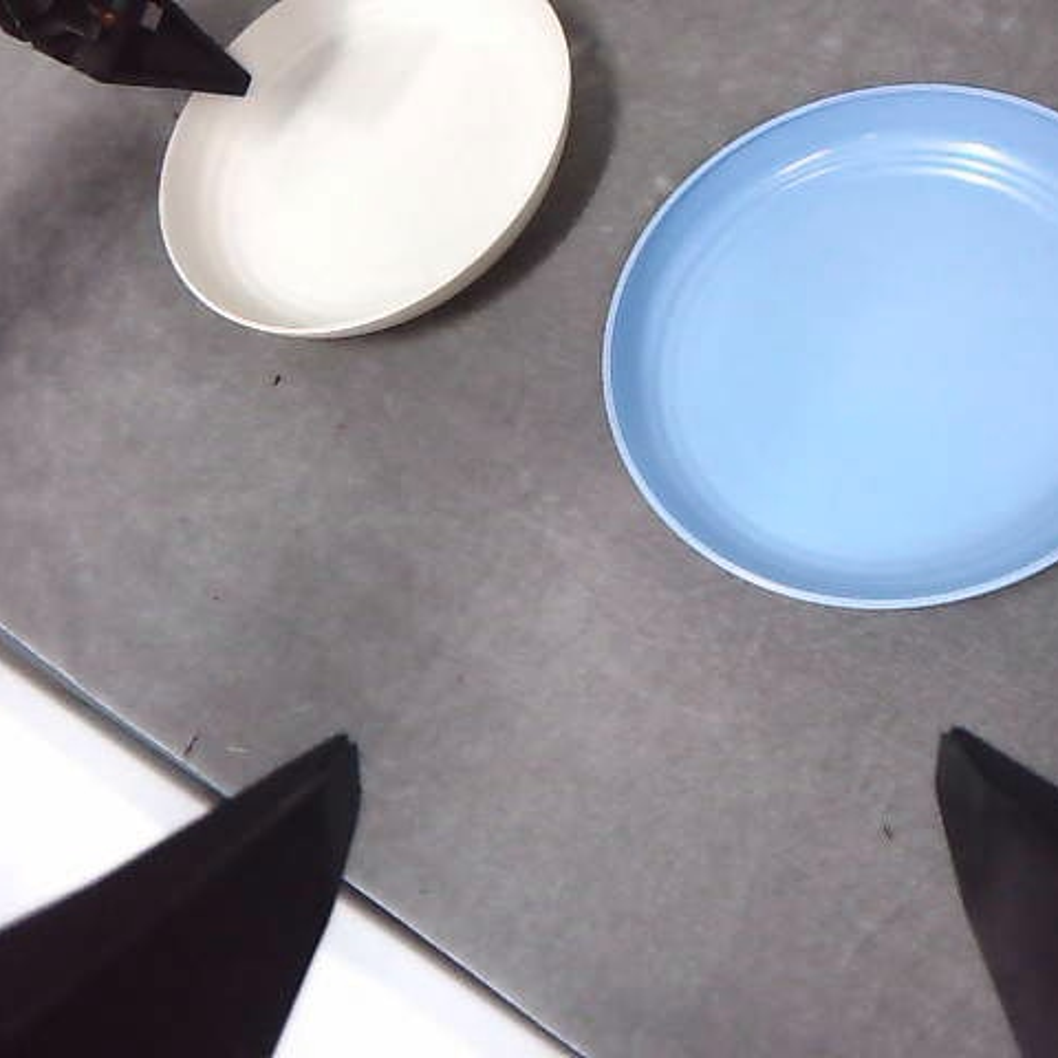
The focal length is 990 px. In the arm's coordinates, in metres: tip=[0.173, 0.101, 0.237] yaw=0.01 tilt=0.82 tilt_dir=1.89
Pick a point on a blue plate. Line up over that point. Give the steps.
Blue plate: pixel (902, 329)
Spot straight below the gripper: (857, 874)
Offset right in the picture ≈ 0.032 m
Offset up in the picture ≈ 0.189 m
Picture right, in the arm's axes = (cos(yaw), sin(yaw)) = (cos(0.01), sin(0.01)) = (1.000, 0.010)
Picture up, in the arm's axes = (-sin(yaw), cos(yaw)) = (-0.010, 1.000)
Move = offset right × picture right + offset up × picture up = 0.032 × (1.000, 0.010) + 0.189 × (-0.010, 1.000) = (0.030, 0.189) m
New position = tip + move = (0.173, 0.101) + (0.030, 0.189) = (0.203, 0.290) m
Distance to move = √(0.030² + 0.189²) = 0.191 m
Already lined up (within 0.02 m)? 0.191 ≥ 0.02, so no
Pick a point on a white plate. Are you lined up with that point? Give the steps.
White plate: pixel (333, 199)
Spot straight below the gripper: (857, 874)
Offset right in the picture ≈ -0.211 m
Offset up in the picture ≈ 0.293 m
Picture right, in the arm's axes = (cos(yaw), sin(yaw)) = (cos(0.01), sin(0.01)) = (1.000, 0.010)
Picture up, in the arm's axes = (-sin(yaw), cos(yaw)) = (-0.010, 1.000)
Move = offset right × picture right + offset up × picture up = -0.211 × (1.000, 0.010) + 0.293 × (-0.010, 1.000) = (-0.214, 0.291) m
New position = tip + move = (0.173, 0.101) + (-0.214, 0.291) = (-0.041, 0.392) m
Distance to move = √((-0.214)² + 0.291²) = 0.361 m
Lined up (within 0.02 m)? 0.361 ≥ 0.02, so no
